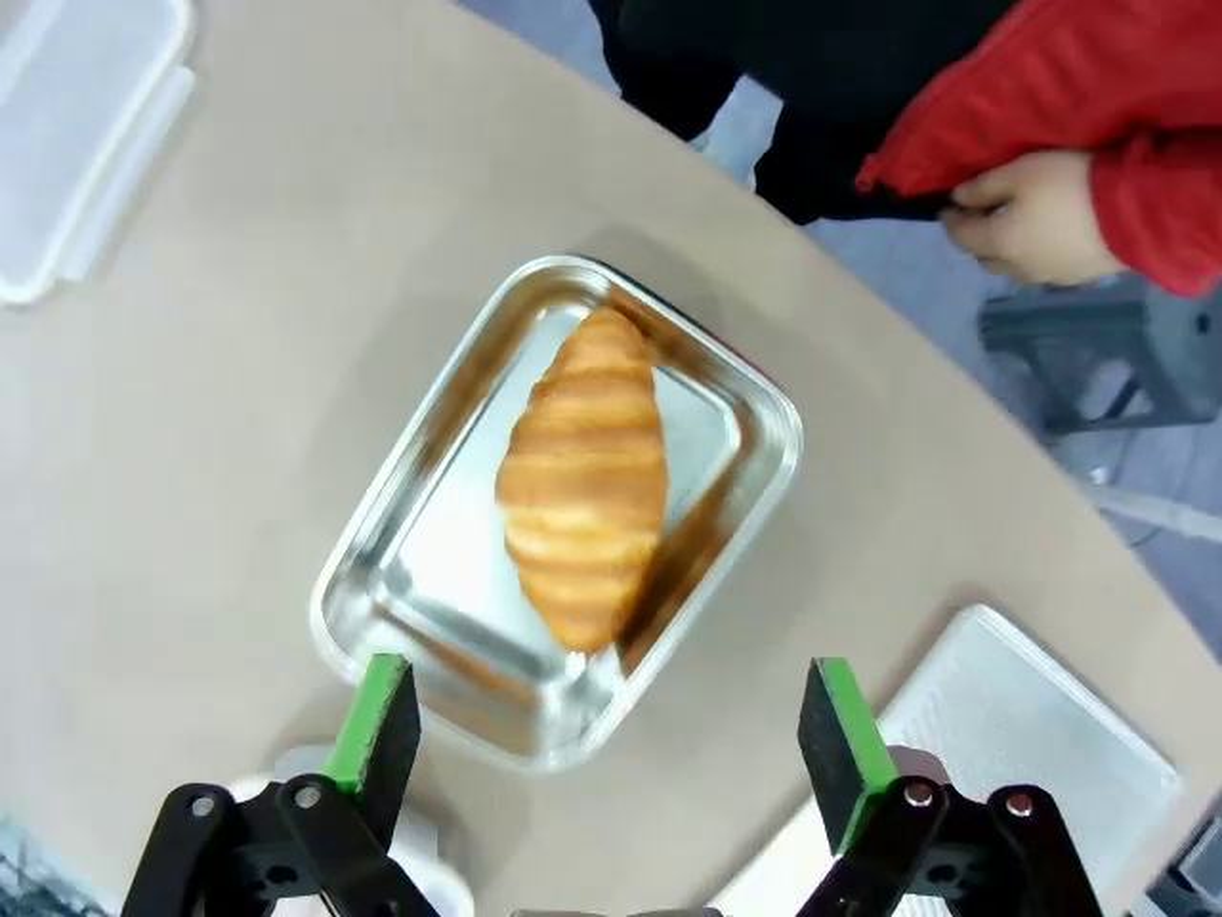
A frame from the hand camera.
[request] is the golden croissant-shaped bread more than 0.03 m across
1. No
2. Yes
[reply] 2
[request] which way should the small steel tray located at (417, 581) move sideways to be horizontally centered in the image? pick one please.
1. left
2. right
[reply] 2
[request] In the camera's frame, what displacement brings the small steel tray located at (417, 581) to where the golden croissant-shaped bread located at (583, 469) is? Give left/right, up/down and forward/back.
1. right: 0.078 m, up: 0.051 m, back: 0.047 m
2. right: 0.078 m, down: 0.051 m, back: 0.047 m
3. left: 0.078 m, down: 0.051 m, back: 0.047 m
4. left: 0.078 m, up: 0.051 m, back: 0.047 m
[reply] 1
